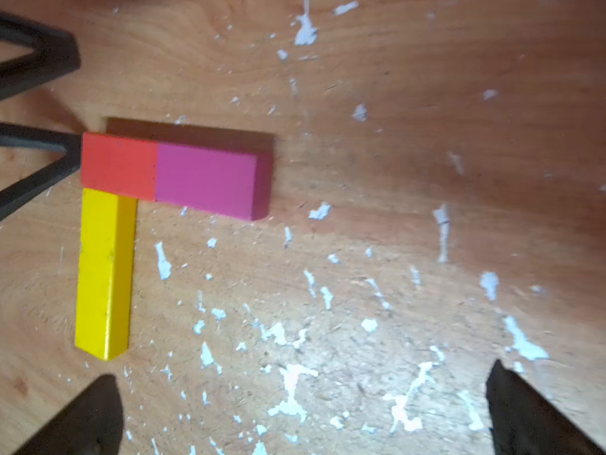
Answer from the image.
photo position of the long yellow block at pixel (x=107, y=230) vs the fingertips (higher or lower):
higher
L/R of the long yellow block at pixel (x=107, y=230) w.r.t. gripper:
left
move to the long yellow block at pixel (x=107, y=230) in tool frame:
left 4.5 inches, down 1.5 inches, forward 4.8 inches
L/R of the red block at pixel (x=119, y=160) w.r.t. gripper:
left
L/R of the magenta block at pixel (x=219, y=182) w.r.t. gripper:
left
